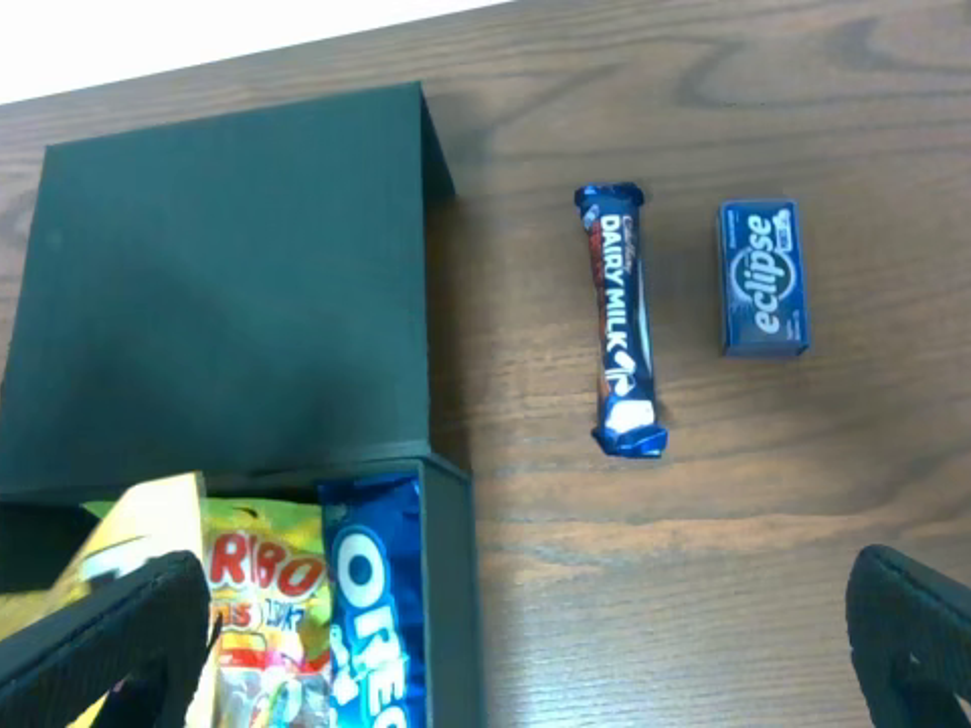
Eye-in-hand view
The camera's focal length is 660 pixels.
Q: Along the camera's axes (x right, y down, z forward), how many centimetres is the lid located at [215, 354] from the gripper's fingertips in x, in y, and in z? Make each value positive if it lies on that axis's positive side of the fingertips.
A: [-13.2, -3.7, 19.1]
